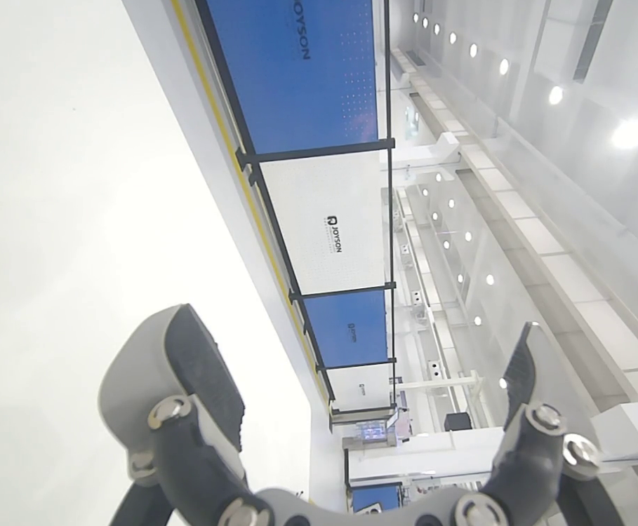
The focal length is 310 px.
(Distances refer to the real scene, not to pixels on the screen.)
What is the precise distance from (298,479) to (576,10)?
5016 millimetres

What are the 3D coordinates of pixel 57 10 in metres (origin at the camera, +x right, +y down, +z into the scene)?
(-0.174, -0.169, 0.256)

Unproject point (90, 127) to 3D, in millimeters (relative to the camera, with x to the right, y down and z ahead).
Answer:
(-168, -99, 271)

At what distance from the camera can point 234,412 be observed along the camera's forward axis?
10.3 cm

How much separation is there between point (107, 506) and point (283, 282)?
195.7cm

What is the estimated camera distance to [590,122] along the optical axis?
10.660 feet

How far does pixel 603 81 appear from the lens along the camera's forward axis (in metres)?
3.052

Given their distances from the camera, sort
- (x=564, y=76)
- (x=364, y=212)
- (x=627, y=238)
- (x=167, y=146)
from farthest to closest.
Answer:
1. (x=564, y=76)
2. (x=627, y=238)
3. (x=364, y=212)
4. (x=167, y=146)

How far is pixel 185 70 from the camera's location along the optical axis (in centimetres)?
168.2

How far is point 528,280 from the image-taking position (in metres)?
4.025

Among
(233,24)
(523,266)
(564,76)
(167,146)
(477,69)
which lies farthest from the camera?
(477,69)

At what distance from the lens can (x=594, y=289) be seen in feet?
10.575

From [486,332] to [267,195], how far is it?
4.385m

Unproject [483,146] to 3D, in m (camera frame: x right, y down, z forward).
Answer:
(2.812, -1.935, 5.127)

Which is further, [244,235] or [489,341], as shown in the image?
[489,341]

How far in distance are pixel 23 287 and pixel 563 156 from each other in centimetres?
491.2

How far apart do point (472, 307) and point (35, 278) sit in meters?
5.628

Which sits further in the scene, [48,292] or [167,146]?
[167,146]

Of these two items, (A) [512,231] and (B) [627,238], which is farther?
(A) [512,231]

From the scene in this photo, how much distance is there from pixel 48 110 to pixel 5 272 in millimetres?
111

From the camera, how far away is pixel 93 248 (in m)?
0.259

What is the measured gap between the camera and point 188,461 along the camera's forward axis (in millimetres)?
70

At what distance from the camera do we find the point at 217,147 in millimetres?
1762
